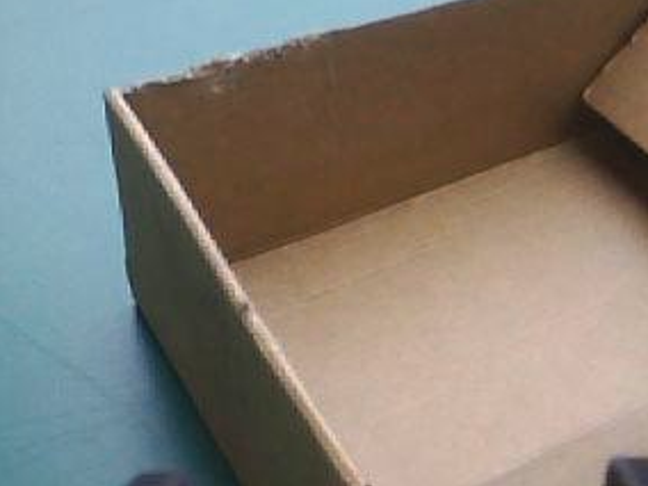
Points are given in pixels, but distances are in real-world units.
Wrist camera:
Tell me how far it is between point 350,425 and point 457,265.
about 93 mm
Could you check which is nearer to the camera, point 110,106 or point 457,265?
point 110,106
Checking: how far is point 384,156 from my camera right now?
about 463 mm
